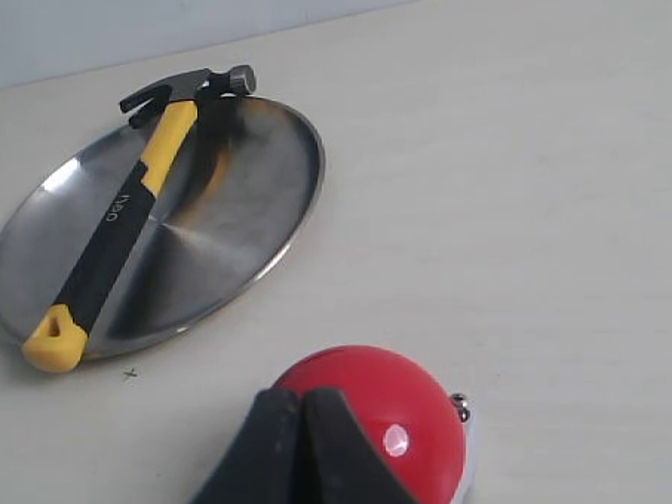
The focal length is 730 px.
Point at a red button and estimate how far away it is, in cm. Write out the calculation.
Position in the image: (396, 423)
Edges: (322, 351), (471, 477)
Size in the image = sqrt((471 - 322)**2 + (477 - 351)**2) = 195 px
Real size ~ 8.5 cm
Distance = focal length * real size / size in the image = 730 * 8.5 / 195 = 31.8 cm
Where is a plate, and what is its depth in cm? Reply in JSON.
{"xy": [223, 209], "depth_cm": 50.8}
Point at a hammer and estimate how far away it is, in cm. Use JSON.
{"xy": [128, 209], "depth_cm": 47.0}
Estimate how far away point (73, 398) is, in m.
0.431
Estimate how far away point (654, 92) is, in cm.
44.9
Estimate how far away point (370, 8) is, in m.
0.627
